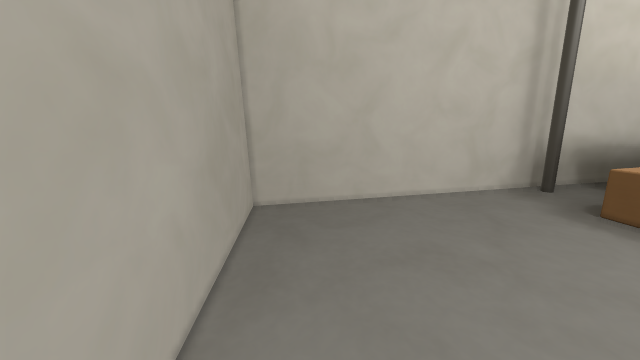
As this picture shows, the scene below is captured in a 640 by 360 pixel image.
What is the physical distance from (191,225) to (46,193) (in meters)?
0.445

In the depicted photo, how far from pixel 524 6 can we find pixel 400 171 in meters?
1.469

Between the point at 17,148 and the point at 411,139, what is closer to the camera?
the point at 17,148

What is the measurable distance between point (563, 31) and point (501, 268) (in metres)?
2.053

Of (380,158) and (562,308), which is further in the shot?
(380,158)

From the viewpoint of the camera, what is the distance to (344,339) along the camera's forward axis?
0.644 m

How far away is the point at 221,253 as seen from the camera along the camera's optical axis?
3.321 feet

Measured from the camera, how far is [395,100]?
1.783 metres

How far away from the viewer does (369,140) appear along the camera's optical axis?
182.1cm

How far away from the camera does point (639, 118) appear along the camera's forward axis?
6.717 feet

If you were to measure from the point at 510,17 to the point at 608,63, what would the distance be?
95.1cm

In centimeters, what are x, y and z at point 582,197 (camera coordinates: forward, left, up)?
(173.4, -188.3, -12.6)

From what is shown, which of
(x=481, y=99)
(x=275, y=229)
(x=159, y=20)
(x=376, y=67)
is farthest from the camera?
(x=481, y=99)

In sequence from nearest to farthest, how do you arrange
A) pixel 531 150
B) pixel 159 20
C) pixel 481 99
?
pixel 159 20, pixel 481 99, pixel 531 150

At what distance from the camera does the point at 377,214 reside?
1.550 m

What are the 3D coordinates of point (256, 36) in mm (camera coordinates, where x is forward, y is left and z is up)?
(1594, 419, 946)

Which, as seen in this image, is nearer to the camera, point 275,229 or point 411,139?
point 275,229

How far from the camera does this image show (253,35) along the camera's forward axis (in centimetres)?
159.1

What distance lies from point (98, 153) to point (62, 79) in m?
0.115

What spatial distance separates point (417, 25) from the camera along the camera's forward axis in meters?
1.694

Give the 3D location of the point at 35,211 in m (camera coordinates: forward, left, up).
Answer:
(0.301, 0.354, -0.039)

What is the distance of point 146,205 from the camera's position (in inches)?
20.66

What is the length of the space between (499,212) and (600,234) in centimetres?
41.7
